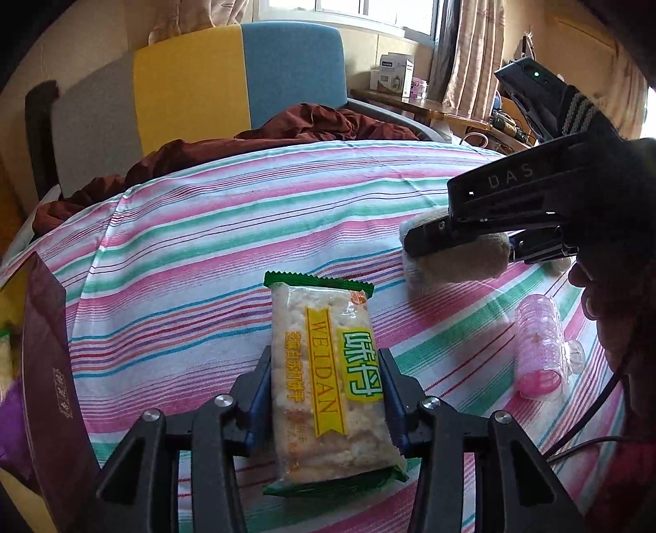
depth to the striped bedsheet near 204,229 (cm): 19.5
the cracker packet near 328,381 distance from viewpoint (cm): 9.5
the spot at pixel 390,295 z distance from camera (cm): 15.9
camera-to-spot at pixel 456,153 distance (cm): 39.9
